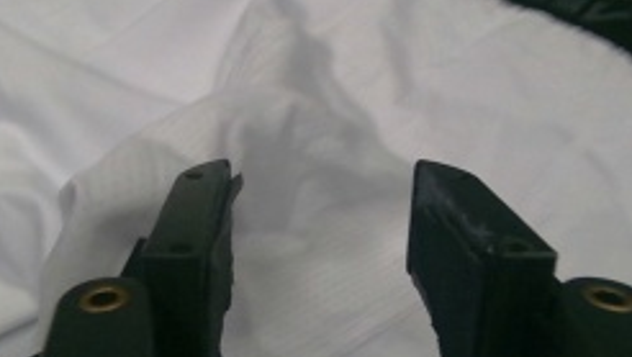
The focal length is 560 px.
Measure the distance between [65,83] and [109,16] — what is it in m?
0.045

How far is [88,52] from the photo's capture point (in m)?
0.206

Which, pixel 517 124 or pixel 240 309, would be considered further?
pixel 517 124

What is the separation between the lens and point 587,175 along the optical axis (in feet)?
0.676

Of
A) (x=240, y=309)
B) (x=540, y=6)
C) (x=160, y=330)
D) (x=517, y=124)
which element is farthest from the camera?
(x=540, y=6)

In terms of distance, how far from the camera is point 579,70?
0.245 meters

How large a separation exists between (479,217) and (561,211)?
4.93 inches

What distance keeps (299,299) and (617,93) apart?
168mm

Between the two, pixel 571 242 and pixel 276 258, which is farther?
pixel 571 242

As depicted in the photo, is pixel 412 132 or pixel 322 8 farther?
pixel 322 8

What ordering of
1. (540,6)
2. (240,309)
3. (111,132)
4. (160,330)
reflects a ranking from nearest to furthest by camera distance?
(160,330)
(240,309)
(111,132)
(540,6)

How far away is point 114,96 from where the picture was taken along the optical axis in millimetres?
192

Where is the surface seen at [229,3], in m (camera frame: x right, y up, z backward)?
(-0.037, 0.075, -0.237)

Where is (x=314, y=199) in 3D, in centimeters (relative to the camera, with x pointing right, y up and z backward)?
(-0.1, -0.6, -16.6)

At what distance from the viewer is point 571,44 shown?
25.7 centimetres

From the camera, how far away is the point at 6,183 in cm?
16.3

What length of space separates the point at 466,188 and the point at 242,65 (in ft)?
0.436

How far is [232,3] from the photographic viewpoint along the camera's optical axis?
0.238m

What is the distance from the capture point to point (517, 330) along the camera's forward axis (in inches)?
2.98

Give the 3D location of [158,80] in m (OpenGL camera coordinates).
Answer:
(-0.058, 0.036, -0.202)

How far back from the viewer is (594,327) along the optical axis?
0.066m

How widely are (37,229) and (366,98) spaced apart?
0.123m

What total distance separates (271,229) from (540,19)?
180mm
